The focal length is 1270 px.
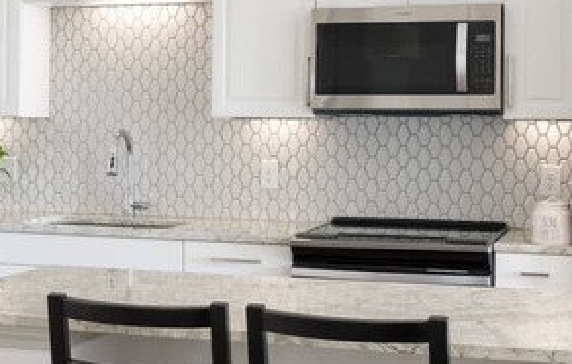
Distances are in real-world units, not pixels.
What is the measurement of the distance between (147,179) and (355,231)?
45.1 inches

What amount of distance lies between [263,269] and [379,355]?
188 cm

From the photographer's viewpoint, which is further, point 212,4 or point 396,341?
point 212,4

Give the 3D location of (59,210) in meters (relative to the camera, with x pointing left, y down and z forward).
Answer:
(1.05, 0.13, 5.83)

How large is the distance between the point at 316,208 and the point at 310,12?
0.91 meters

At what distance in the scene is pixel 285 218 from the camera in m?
5.54

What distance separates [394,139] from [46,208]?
1.67 metres

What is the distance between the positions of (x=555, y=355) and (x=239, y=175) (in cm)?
308

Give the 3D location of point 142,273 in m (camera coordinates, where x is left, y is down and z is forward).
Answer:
(0.42, 0.27, 3.69)

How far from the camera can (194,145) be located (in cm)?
563

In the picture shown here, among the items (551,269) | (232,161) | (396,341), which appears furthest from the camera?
(232,161)

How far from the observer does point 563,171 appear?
5183mm

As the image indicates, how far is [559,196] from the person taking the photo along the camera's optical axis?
17.0 ft

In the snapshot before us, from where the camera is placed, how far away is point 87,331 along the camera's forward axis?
295 cm

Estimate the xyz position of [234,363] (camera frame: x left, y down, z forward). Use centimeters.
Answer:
(13, 45, 321)

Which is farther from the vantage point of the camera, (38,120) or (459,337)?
(38,120)

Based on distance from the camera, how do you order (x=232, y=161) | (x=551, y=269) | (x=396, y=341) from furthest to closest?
(x=232, y=161), (x=551, y=269), (x=396, y=341)

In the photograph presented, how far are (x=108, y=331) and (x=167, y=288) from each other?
0.46 metres

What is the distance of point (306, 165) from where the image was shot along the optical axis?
18.0ft

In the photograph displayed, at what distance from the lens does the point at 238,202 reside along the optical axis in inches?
220

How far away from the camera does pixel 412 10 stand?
16.0 ft

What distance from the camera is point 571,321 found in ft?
9.71

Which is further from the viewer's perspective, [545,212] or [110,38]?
[110,38]
